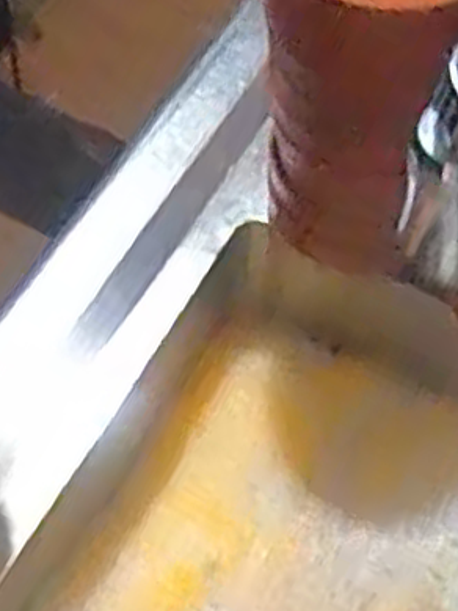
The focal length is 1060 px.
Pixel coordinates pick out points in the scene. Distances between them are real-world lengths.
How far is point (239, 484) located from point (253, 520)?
0.02 meters

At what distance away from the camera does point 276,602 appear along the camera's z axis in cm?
69.1

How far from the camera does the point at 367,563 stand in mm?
704

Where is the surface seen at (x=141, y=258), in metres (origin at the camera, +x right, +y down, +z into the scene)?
(-0.056, -0.031, 0.695)

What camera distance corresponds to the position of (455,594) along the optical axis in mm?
693

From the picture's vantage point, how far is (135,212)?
69.7 cm

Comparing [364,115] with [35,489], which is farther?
[35,489]

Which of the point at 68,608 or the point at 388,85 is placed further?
the point at 68,608

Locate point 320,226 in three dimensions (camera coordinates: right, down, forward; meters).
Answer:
(0.052, -0.045, 0.602)

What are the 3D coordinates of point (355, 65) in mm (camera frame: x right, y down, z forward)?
(59, -112, 484)

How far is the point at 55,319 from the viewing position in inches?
28.40

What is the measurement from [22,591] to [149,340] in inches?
6.57

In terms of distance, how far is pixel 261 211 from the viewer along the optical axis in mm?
663

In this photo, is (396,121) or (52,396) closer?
(396,121)

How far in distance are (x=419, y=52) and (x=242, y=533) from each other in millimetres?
368

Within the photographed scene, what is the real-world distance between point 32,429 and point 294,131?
0.28 meters

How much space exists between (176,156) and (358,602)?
0.31m

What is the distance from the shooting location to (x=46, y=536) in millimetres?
694

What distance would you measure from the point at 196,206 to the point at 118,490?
0.613 feet

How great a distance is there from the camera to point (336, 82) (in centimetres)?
50.4

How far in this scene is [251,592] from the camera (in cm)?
69.2
